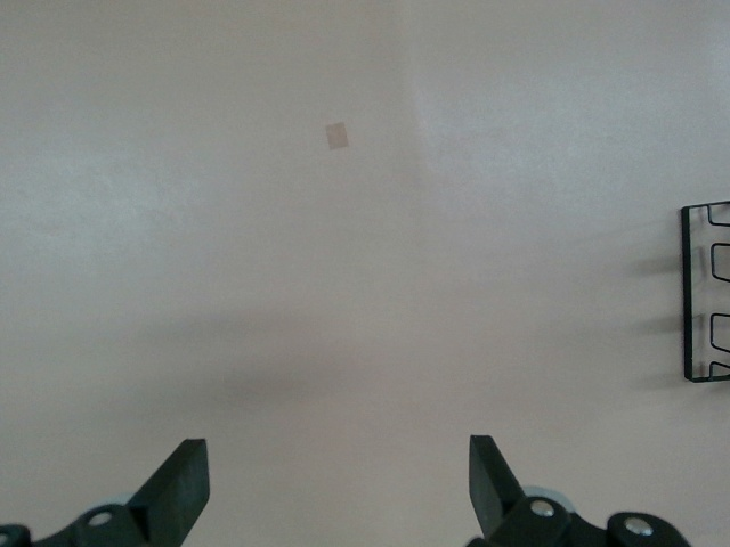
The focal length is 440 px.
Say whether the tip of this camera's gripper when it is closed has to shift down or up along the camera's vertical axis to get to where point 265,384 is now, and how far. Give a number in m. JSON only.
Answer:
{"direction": "down", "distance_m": 0.079}

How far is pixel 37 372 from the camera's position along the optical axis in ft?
1.942

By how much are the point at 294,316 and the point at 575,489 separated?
44.5 centimetres

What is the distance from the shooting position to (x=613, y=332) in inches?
22.30

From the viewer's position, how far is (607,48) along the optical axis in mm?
524

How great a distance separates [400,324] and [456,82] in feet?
1.005

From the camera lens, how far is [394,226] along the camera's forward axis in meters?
0.556

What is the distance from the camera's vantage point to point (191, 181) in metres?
0.555

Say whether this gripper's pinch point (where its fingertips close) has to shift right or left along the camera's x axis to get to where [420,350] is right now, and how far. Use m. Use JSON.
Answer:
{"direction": "right", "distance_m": 0.078}

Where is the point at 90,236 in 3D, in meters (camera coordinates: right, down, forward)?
(-0.359, -0.054, 0.567)

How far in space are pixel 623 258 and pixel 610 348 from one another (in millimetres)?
117

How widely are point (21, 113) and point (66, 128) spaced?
59mm

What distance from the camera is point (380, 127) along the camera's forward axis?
1.778 ft

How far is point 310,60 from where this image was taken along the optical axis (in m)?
0.534

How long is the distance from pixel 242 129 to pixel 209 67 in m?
0.083

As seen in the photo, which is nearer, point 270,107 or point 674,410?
point 270,107

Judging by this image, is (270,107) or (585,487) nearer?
(270,107)

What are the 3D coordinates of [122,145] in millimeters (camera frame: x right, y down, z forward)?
(-309, -168, 552)

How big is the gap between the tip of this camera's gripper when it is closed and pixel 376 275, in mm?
406

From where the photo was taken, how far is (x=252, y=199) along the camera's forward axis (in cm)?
55.6

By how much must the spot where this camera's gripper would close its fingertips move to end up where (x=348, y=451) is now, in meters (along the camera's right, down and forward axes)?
(-0.017, 0.172, 0.431)

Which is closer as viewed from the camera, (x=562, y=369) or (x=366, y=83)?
(x=366, y=83)

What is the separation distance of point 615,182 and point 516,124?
5.65 inches

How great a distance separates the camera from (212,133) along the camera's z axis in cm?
54.7

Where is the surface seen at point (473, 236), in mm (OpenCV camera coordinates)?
(132, -53, 556)
